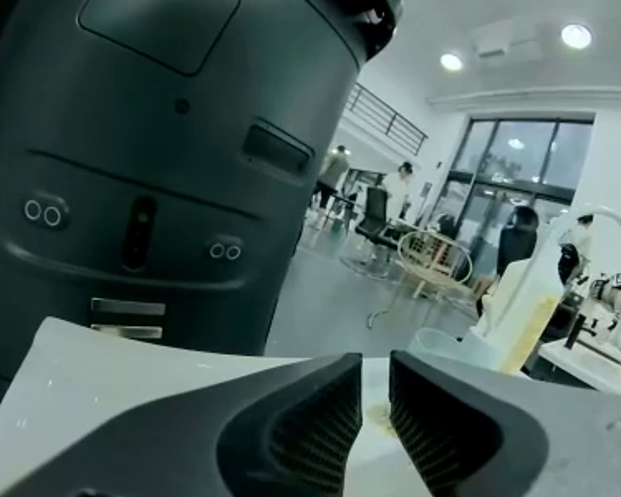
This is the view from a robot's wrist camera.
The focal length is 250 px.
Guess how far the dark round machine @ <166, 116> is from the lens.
Looks like 0.253 meters.
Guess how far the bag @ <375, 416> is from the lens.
Looks like 0.238 meters.
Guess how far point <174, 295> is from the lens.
Looks like 0.346 meters.
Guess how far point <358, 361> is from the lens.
Looks like 0.099 meters.
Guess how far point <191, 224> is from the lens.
Looks like 0.323 meters.
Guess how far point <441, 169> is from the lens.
Looks like 5.489 meters.
